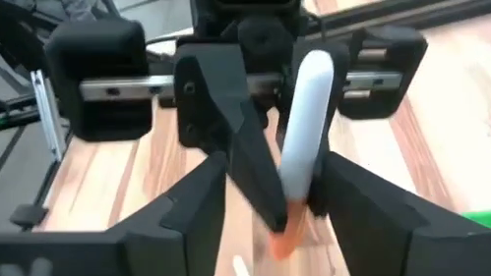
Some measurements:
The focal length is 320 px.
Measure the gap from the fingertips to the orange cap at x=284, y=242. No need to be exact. 1 in
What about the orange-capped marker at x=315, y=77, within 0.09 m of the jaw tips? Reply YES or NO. YES
